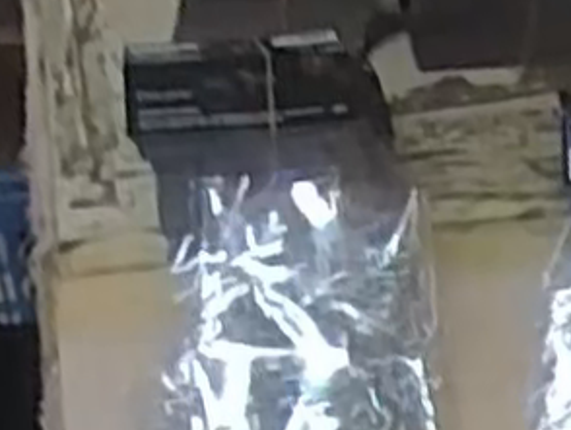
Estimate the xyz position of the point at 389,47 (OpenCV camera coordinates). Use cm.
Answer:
(5.4, -8.7, 70.1)

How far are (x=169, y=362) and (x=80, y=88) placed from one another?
21.4cm

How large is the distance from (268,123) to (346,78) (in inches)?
1.62

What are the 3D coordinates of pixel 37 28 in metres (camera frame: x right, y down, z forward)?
(-0.138, -0.104, 0.773)

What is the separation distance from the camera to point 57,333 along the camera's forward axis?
1.891 feet

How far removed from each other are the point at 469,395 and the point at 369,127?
12.6cm

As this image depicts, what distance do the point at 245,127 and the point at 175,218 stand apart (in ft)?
0.162

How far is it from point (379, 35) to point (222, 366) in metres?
0.250

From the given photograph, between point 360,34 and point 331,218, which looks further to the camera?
point 360,34

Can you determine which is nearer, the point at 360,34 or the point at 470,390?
the point at 470,390

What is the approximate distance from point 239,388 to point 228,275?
0.056 m

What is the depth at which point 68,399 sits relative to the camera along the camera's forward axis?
21.47 inches

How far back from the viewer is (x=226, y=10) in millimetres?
693

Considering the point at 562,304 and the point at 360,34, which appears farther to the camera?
the point at 360,34

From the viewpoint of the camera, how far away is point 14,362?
1383mm

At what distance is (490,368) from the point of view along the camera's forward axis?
0.526 meters

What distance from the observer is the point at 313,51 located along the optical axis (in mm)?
588

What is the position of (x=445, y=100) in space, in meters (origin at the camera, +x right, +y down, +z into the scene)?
(0.082, -0.059, 0.688)

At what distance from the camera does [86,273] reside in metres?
0.596

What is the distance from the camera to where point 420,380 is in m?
0.506

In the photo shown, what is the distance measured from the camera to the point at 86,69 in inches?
28.08
